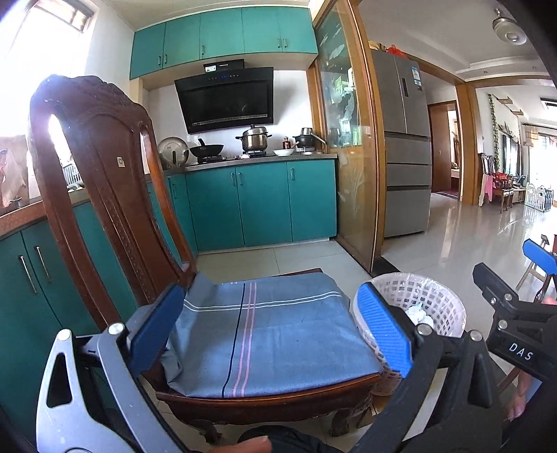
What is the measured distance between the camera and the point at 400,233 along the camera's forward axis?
5.906ft

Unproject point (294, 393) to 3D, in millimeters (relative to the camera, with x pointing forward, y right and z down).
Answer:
(273, 42, 282)

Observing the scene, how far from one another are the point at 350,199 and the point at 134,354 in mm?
1697

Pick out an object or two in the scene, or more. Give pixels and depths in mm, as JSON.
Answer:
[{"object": "basket", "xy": [432, 307], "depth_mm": 411}]

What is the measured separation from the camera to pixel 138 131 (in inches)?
16.96

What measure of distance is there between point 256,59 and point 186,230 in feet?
5.561

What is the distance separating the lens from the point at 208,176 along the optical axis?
165.5 centimetres

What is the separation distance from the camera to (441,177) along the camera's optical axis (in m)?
3.599

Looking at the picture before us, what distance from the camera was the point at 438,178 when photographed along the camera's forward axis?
11.827 feet

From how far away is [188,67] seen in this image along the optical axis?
1.507 metres

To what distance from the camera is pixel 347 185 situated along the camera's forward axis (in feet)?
5.300

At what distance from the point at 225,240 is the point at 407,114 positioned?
203.5cm

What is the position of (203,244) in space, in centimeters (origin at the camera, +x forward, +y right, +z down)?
(181.8, -58.4, 17.6)

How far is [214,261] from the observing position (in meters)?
1.726

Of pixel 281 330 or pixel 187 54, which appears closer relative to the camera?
pixel 281 330

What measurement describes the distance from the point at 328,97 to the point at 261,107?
656mm

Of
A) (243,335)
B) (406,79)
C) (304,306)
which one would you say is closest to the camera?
(243,335)

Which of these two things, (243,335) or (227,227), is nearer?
(243,335)
